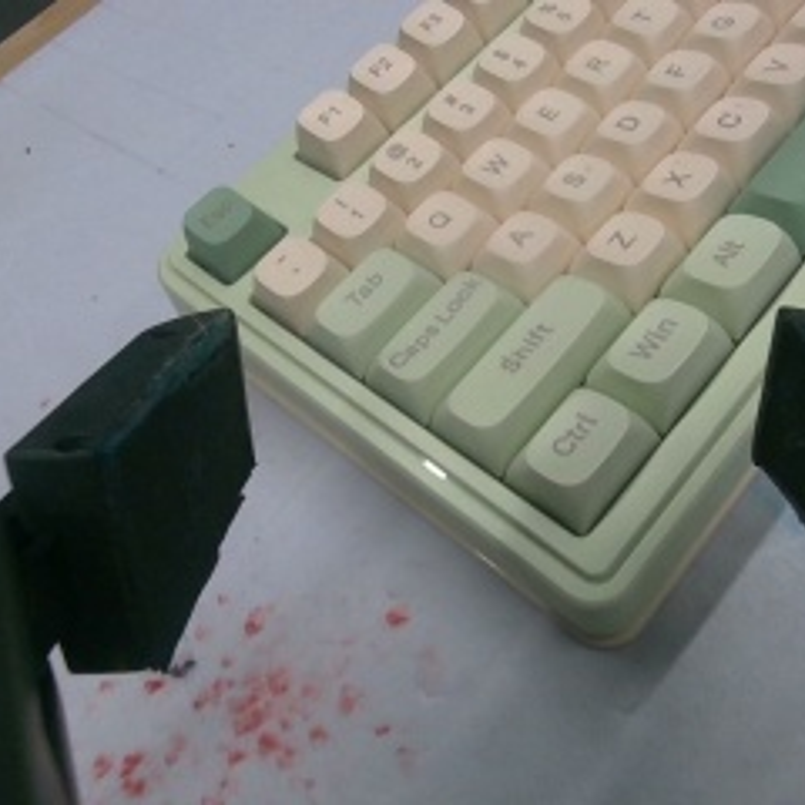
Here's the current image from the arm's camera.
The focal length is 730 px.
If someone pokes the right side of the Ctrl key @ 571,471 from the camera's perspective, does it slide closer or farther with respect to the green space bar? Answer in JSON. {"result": "farther"}
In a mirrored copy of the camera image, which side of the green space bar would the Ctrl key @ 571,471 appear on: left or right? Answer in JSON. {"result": "right"}
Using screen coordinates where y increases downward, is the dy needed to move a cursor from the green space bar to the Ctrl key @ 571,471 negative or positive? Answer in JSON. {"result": "positive"}
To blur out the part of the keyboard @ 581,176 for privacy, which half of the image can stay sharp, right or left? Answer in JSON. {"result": "left"}
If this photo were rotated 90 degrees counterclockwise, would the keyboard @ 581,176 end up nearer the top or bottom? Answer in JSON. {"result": "top"}
